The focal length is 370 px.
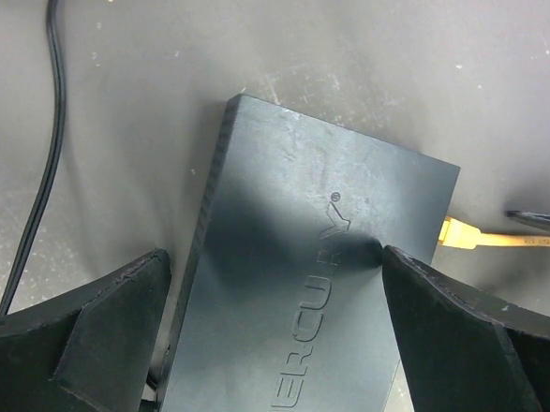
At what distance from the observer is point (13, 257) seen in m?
0.14

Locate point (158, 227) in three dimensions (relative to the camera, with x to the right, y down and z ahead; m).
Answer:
(-0.047, 0.009, 0.149)

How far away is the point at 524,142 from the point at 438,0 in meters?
0.09

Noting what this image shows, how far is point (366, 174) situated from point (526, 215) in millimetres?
114

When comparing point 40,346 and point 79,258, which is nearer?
point 40,346

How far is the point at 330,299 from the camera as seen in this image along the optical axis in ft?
0.47

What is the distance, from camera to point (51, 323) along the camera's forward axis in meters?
0.07

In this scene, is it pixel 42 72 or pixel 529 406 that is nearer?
pixel 529 406

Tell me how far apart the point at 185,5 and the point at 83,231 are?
95 millimetres

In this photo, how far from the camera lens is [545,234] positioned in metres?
0.21

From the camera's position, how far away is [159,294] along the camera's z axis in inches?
5.41

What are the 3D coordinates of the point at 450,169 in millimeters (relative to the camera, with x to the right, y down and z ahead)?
(73, -15, 153)

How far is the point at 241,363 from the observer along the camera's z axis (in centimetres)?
13.9

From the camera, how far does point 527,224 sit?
0.19 metres

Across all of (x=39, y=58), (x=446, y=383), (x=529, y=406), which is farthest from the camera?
(x=39, y=58)

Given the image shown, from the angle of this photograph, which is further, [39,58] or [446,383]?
[39,58]

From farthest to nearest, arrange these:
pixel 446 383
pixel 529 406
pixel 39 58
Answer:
pixel 39 58 → pixel 446 383 → pixel 529 406

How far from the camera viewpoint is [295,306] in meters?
0.14

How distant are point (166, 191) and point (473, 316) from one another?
0.375 feet

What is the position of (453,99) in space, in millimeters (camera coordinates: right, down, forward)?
(87, -52, 178)

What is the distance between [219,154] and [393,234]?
0.08m

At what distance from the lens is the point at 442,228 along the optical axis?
171mm

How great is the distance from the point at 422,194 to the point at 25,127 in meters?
0.15
